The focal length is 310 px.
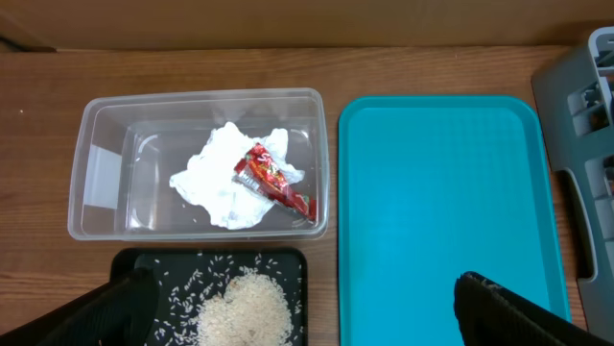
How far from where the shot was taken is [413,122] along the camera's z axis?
49.2cm

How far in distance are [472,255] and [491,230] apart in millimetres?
47

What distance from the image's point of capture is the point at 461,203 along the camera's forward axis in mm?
461

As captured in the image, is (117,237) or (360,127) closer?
(117,237)

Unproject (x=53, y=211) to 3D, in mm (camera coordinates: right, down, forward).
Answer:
(-401, 60, 485)

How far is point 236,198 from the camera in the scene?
0.455 meters

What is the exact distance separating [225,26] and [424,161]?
374 mm

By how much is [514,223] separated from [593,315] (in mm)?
144

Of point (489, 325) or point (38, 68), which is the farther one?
point (38, 68)

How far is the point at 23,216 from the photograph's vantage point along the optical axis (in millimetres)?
485

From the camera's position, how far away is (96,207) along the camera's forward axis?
41.3 cm

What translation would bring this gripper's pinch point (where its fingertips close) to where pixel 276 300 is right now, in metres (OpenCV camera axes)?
(-0.043, 0.145, 0.344)

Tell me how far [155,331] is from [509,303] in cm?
48.9

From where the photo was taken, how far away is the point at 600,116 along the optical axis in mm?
396

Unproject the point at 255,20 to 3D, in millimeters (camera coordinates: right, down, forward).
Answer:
(-80, -233, 473)

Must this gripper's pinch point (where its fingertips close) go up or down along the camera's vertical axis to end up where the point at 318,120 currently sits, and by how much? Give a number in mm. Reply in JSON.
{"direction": "up", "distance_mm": 100}

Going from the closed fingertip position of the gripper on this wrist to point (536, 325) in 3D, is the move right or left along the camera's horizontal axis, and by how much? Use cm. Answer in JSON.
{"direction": "right", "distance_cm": 4.8}

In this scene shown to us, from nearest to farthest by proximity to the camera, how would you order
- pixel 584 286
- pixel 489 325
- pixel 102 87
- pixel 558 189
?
pixel 489 325
pixel 584 286
pixel 558 189
pixel 102 87

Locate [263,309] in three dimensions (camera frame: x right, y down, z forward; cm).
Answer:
(-6.3, 19.1, 43.6)

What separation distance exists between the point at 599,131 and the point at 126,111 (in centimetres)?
62.5

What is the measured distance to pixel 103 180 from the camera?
429 millimetres

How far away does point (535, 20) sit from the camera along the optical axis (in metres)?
0.463

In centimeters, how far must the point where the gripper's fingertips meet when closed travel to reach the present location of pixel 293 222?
36.7

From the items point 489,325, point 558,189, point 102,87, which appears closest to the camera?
point 489,325

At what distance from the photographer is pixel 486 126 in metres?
0.484

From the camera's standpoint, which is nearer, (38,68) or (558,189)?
(558,189)

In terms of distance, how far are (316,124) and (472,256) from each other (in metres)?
0.292
